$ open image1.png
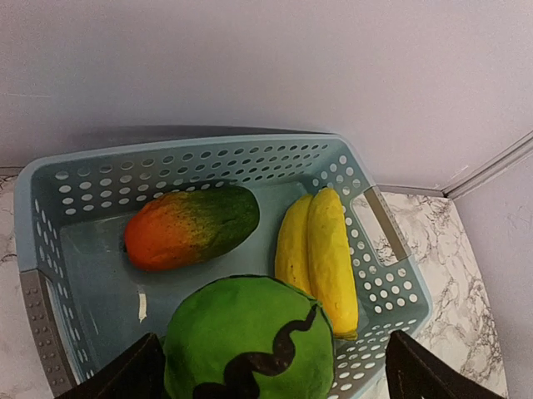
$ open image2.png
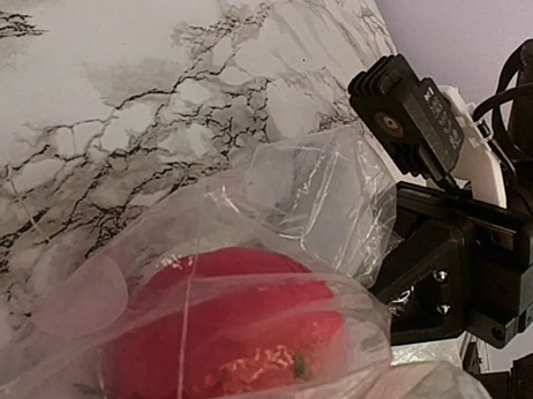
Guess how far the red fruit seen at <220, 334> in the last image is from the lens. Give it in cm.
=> Estimated at 9.8 centimeters.
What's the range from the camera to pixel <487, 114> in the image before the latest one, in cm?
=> Depth: 33.0 centimeters.
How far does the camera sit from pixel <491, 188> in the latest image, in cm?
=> That's 16.7 centimeters.
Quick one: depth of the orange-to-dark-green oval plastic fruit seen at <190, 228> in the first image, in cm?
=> Roughly 19.1 centimeters from the viewpoint.
